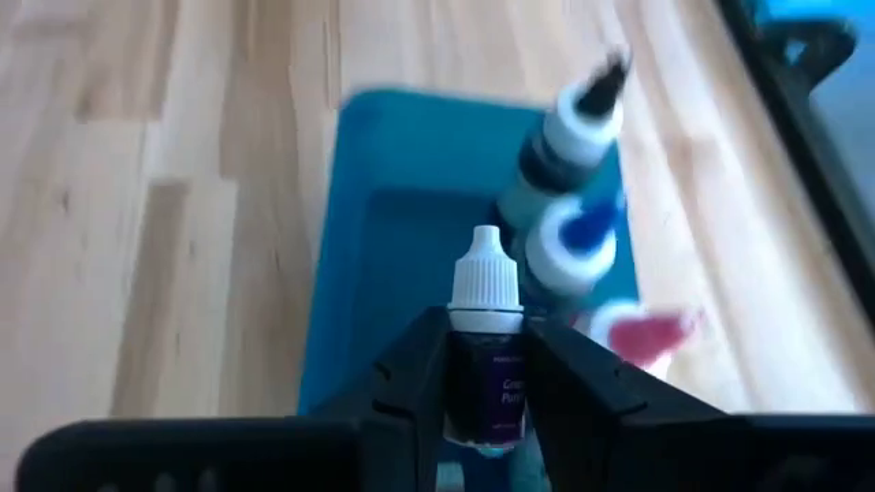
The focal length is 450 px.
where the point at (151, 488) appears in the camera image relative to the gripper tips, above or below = below
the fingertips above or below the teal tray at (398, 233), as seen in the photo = below
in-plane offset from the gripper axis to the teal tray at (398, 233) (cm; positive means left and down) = [4, 2]
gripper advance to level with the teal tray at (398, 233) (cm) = 13
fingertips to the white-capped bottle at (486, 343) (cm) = 2
